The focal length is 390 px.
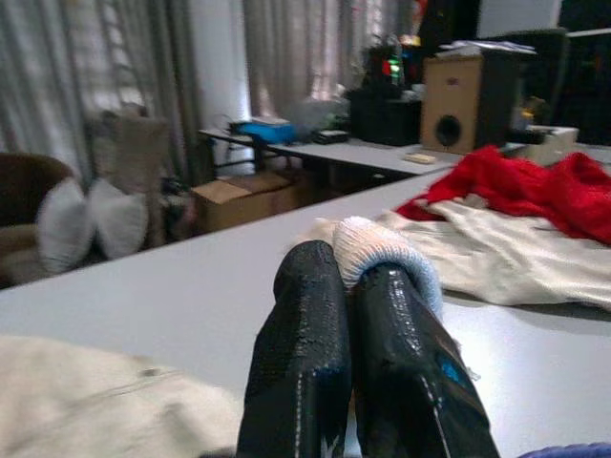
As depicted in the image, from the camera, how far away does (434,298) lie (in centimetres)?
8.4

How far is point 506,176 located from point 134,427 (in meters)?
0.624

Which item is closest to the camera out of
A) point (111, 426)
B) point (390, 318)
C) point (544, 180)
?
point (390, 318)

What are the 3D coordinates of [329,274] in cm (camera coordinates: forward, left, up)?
(7.8, -0.4, -0.9)

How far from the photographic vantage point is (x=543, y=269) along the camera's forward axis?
0.512 metres

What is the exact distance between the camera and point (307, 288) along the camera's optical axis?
0.236 ft

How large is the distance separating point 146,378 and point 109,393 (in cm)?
2.7

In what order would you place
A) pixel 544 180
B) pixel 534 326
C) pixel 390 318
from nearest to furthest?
1. pixel 390 318
2. pixel 534 326
3. pixel 544 180

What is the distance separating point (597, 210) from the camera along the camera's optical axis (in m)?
0.525

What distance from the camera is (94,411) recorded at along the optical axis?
0.283m

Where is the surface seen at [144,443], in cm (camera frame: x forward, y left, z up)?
(25.3, 11.0, -14.0)

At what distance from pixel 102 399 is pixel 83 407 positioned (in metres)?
0.014

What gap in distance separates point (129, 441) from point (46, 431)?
0.239 ft

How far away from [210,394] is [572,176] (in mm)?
583

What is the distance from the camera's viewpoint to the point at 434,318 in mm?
72

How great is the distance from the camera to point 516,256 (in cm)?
53.6

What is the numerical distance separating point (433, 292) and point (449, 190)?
0.671m

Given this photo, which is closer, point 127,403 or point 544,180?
point 127,403

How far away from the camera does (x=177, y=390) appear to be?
29.0 cm

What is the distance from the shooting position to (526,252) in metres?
0.540

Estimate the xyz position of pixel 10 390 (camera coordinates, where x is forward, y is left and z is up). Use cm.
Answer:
(31.4, 24.5, -13.0)

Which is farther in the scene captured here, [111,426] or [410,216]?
[410,216]

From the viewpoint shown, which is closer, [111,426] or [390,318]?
[390,318]
